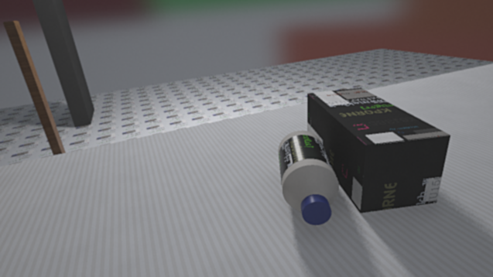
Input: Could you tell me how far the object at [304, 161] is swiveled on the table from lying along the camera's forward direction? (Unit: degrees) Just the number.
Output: 5
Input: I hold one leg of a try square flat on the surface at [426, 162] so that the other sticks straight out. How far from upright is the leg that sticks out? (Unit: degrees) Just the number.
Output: 90
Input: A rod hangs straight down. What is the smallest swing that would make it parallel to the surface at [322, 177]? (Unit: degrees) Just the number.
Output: 47
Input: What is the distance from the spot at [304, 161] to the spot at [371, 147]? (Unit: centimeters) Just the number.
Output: 7.2
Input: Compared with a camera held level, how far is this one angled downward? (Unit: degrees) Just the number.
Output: 24
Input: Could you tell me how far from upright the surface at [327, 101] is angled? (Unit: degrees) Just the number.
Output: 90
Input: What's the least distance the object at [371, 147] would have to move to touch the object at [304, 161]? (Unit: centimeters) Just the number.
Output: 0.8
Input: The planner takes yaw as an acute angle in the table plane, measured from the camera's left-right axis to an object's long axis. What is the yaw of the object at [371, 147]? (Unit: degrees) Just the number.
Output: 84
